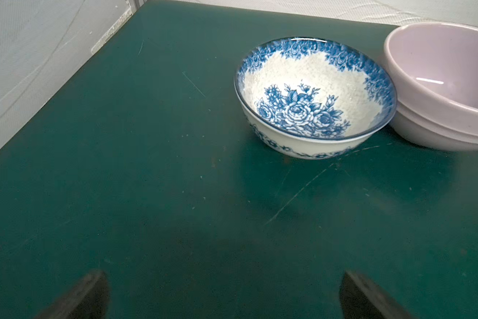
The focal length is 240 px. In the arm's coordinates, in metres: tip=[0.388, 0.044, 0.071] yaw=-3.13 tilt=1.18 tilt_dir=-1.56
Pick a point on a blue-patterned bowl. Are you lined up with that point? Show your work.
Blue-patterned bowl: pixel (313, 98)
Going straight down, the gripper lands at: (227, 314)
Gap right in the image ≈ 0.083 m
Gap up in the image ≈ 0.161 m
Image right, in the arm's axes = (cos(yaw), sin(yaw)) = (cos(-3.13), sin(-3.13)) = (-1.000, -0.012)
Image up, in the arm's axes = (-sin(yaw), cos(yaw)) = (0.012, -1.000)
Move = gap right × image right + gap up × image up = 0.083 × (-1.000, -0.012) + 0.161 × (0.012, -1.000) = (-0.081, -0.162) m
Goal = tip + move = (0.388, 0.044) + (-0.081, -0.162) = (0.307, -0.118) m
Length of the move = √((-0.081)² + (-0.162)²) = 0.181 m
Lined up (within 0.02 m)? 0.181 ≥ 0.02, so no
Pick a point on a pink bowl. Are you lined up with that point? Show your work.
Pink bowl: pixel (476, 87)
Going straight down, the gripper lands at: (227, 314)
Gap right in the image ≈ 0.218 m
Gap up in the image ≈ 0.150 m
Image right, in the arm's axes = (cos(yaw), sin(yaw)) = (cos(-3.13), sin(-3.13)) = (-1.000, -0.012)
Image up, in the arm's axes = (-sin(yaw), cos(yaw)) = (0.012, -1.000)
Move = gap right × image right + gap up × image up = 0.218 × (-1.000, -0.012) + 0.150 × (0.012, -1.000) = (-0.216, -0.153) m
Goal = tip + move = (0.388, 0.044) + (-0.216, -0.153) = (0.172, -0.109) m
Length of the move = √((-0.216)² + (-0.153)²) = 0.265 m
Lined up (within 0.02 m)? 0.265 ≥ 0.02, so no
